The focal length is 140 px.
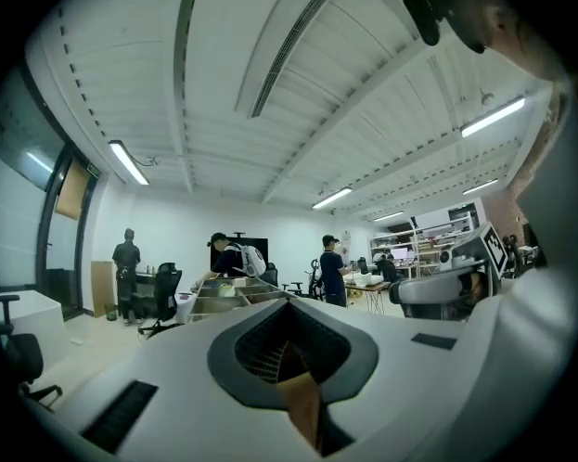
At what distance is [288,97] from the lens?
3.980 ft

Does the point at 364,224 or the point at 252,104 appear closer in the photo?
the point at 252,104

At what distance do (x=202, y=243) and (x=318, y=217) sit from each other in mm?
3635

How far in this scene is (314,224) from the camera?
4664 millimetres

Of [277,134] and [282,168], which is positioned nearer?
[277,134]

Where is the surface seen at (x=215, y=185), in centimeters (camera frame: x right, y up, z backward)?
(-180.4, 112.4, -312.1)

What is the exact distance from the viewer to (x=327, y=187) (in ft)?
11.642

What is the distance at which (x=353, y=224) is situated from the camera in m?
5.752

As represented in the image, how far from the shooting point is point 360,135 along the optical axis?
1.761 meters

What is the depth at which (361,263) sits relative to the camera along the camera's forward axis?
16.645 feet

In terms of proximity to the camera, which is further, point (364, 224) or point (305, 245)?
point (364, 224)

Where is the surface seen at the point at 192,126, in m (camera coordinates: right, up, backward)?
(-1.328, 1.426, -1.413)

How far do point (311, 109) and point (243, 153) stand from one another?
1308 millimetres

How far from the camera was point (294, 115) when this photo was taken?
1.469 meters

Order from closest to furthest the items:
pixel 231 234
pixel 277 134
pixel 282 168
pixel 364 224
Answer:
1. pixel 277 134
2. pixel 282 168
3. pixel 231 234
4. pixel 364 224

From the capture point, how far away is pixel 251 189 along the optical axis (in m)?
3.518

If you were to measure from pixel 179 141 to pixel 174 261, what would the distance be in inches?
97.68

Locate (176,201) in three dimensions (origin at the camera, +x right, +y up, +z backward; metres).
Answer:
(-2.664, 0.677, -2.766)

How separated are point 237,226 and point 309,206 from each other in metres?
2.466

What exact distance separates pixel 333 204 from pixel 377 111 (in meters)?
3.592

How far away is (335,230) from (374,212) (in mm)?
2190

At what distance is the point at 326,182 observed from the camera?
3254 mm

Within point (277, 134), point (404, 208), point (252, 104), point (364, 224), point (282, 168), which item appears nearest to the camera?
point (252, 104)
